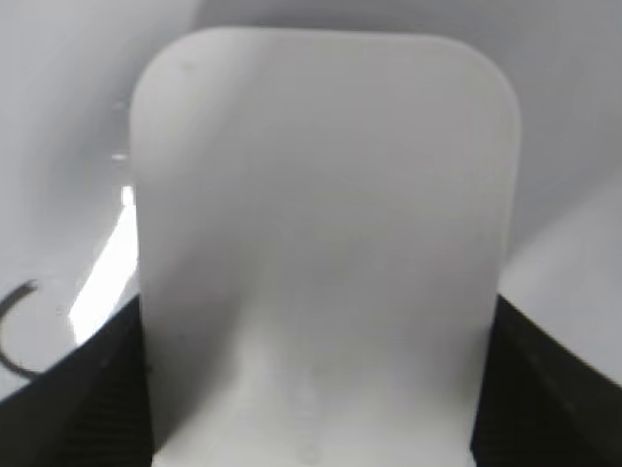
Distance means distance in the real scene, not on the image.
Question: Checking: how far is the spot at pixel [214, 276] from the spot at pixel [99, 396]?
Answer: Approximately 1.0 inches.

Question: delta depth the spot at pixel [508, 453] vs the spot at pixel [29, 450]?
Answer: Looks like 1.0 inches.

Question: Compute the depth of the spot at pixel [556, 268] in camera coordinates.
Answer: 6.0 inches from the camera.

Question: Report the depth value at the spot at pixel [99, 396].
Answer: Its depth is about 3.2 inches.

Question: Tell me how far into the scene the spot at pixel [214, 276] sits, measured from the camera.
Answer: 3.9 inches, roughly.

